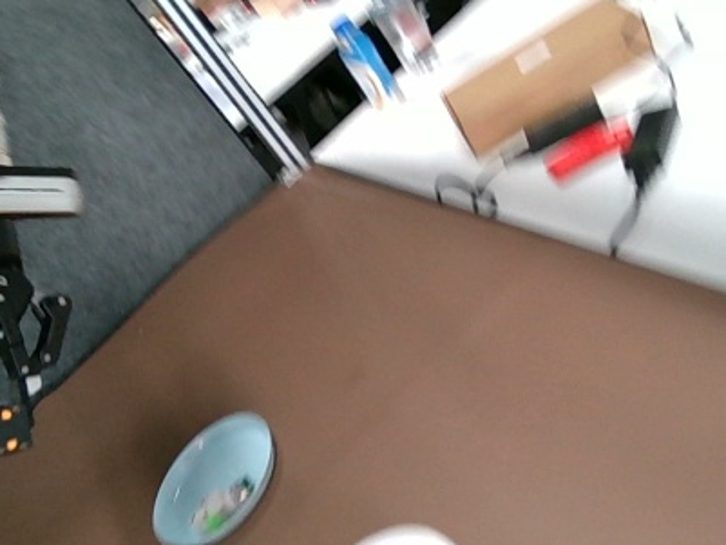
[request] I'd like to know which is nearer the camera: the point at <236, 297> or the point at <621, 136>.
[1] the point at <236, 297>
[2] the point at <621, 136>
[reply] [2]
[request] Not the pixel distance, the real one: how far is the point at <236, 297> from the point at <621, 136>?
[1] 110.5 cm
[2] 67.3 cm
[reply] [2]
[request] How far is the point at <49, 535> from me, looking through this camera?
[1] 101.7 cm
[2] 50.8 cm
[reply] [1]
